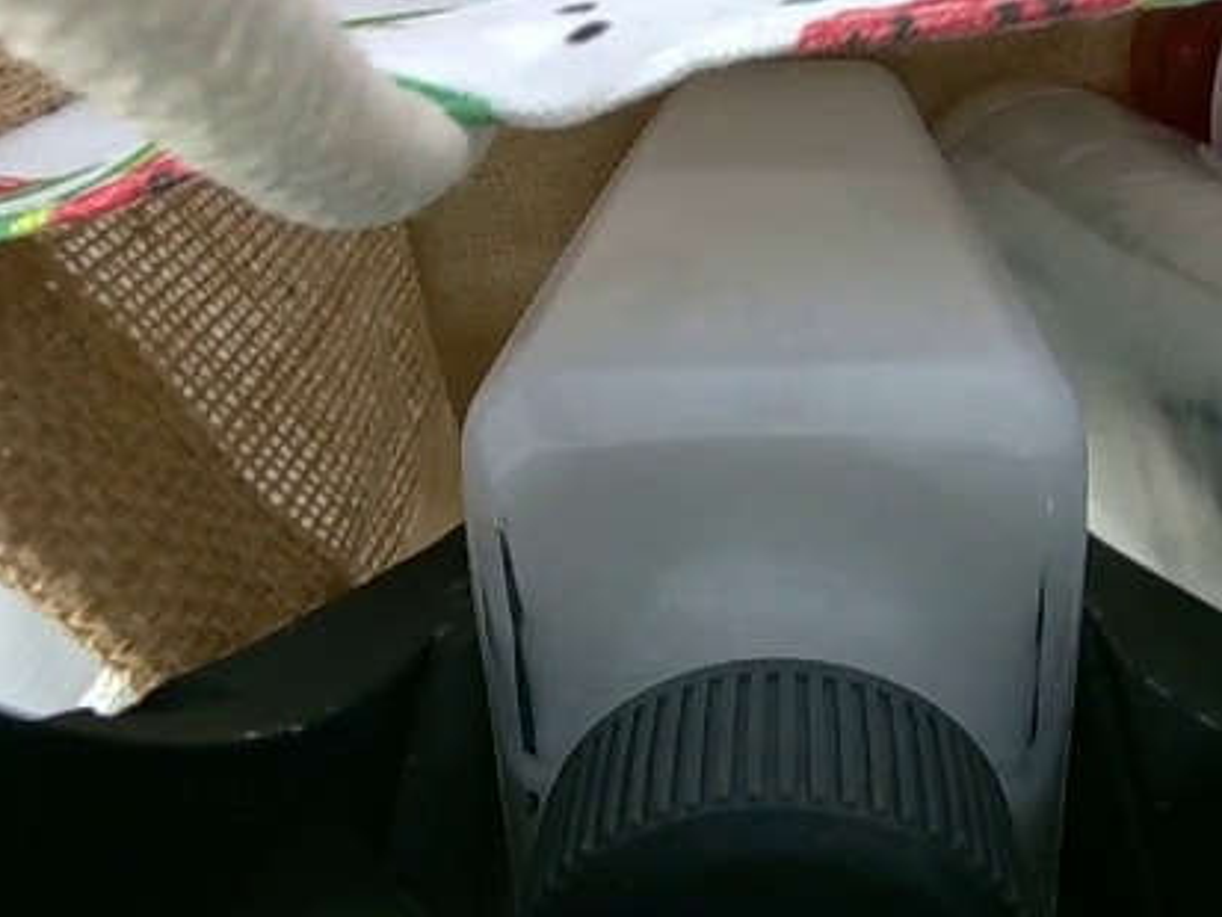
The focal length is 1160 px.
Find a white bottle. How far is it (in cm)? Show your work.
Position in the image: (773, 459)
Edges: (471, 547), (1081, 547)
Size in pixels = 1081 - 471 = 610 px
Physical size: about 4.5 cm
Depth = focal length * physical size / size in pixels = 1160 * 4.5 / 610 = 8.6 cm
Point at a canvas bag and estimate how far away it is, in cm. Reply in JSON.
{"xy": [202, 386], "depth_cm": 11.8}
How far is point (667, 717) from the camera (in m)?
0.081
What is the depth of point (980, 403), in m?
0.083
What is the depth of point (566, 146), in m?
0.229
